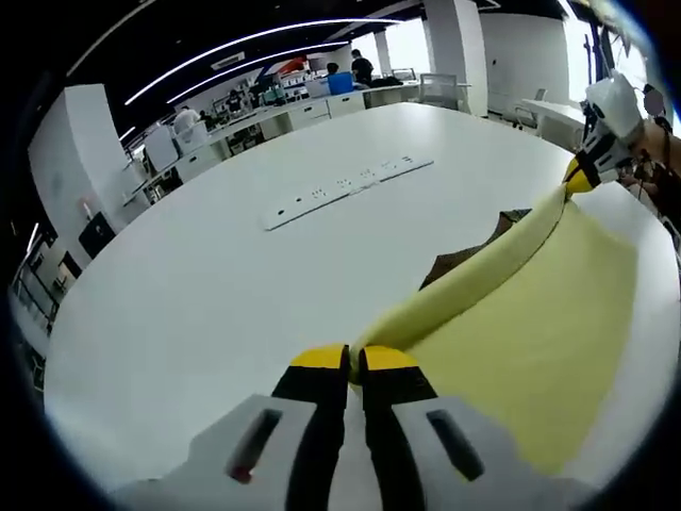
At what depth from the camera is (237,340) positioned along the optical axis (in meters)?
0.176

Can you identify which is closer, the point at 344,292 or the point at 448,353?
the point at 448,353

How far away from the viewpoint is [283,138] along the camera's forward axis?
69.6 centimetres

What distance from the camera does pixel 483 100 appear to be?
3004mm

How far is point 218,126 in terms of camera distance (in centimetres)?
362.9

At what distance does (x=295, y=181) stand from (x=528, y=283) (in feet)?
1.262

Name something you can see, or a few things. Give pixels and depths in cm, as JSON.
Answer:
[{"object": "long white power strip", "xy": [346, 186], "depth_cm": 33.2}, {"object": "worktop", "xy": [213, 287], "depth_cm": 23.2}, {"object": "garment", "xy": [532, 341], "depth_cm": 11.0}]

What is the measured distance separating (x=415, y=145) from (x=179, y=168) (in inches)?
80.04

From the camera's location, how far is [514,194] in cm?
25.0

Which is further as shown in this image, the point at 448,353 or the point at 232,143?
the point at 232,143

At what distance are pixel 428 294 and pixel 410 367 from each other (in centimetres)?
6.0

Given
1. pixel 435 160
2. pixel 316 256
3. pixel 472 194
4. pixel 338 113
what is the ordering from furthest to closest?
pixel 338 113, pixel 435 160, pixel 472 194, pixel 316 256

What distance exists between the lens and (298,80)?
4.175m

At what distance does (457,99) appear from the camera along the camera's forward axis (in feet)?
6.251

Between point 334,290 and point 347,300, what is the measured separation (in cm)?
1.7

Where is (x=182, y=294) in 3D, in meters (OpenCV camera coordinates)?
(-0.225, 0.057, 0.235)

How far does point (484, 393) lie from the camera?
9.9cm

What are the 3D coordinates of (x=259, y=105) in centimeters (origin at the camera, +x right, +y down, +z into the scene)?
(-218.8, -347.6, 423.0)
